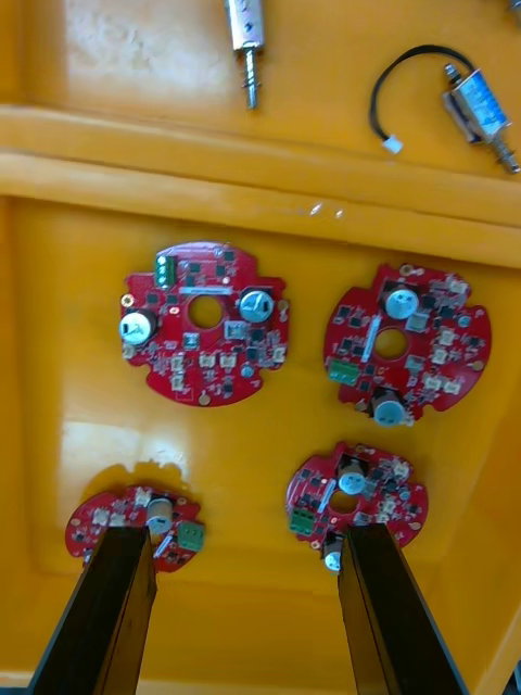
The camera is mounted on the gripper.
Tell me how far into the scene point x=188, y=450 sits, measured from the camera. 274 millimeters or so.
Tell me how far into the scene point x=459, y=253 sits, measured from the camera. 166 millimeters or so.
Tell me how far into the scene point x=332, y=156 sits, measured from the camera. 153 millimeters or so.
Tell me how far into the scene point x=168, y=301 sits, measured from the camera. 231 millimeters or so.
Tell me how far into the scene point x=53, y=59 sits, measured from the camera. 195 millimeters or so.
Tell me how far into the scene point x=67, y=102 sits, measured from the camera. 201 millimeters or so.
